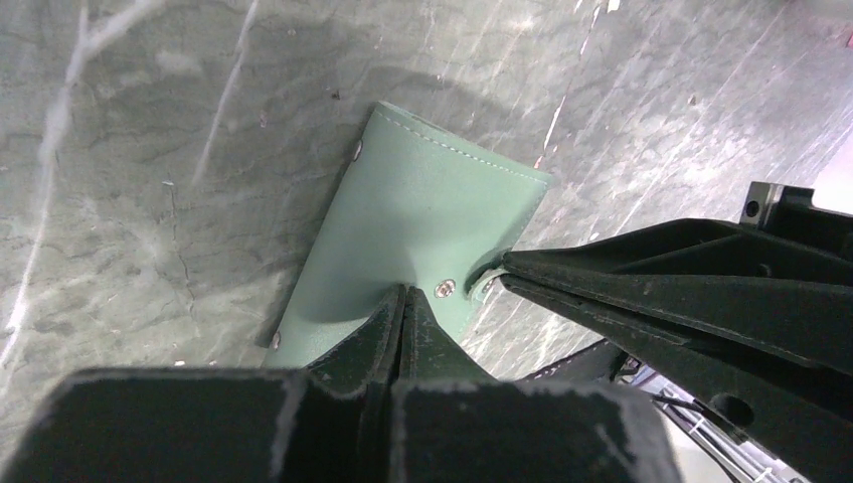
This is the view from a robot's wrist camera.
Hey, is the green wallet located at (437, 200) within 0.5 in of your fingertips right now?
Nope.

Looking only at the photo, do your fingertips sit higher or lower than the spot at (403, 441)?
Higher.

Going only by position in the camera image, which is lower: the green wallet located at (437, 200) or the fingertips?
The fingertips.

